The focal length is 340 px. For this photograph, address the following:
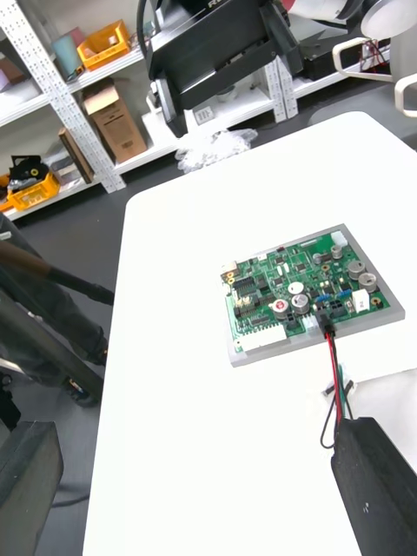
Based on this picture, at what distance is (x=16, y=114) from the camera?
2.33 m

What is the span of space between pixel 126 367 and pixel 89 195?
2.53 m

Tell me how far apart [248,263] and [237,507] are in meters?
0.32

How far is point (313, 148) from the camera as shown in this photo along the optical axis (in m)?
0.93

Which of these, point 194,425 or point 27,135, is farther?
point 27,135

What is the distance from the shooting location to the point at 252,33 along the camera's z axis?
11.02 inches

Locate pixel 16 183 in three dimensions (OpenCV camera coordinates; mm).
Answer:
(-1493, -738, 2678)

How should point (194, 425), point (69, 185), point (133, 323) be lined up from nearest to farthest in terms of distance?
point (194, 425) < point (133, 323) < point (69, 185)

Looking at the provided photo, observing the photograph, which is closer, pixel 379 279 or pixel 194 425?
pixel 379 279

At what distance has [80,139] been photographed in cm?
242.0

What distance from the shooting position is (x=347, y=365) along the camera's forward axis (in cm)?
49.5

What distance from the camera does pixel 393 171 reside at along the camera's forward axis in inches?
29.23

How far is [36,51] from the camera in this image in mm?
2044

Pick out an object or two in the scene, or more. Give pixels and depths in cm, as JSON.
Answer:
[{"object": "board", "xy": [304, 295], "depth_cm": 40.0}]

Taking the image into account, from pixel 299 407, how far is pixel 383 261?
0.30 metres

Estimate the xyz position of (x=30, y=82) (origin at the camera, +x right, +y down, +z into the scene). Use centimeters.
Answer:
(-120.5, -134.0, 232.5)

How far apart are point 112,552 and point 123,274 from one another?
0.54 metres

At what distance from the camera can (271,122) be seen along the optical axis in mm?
2481
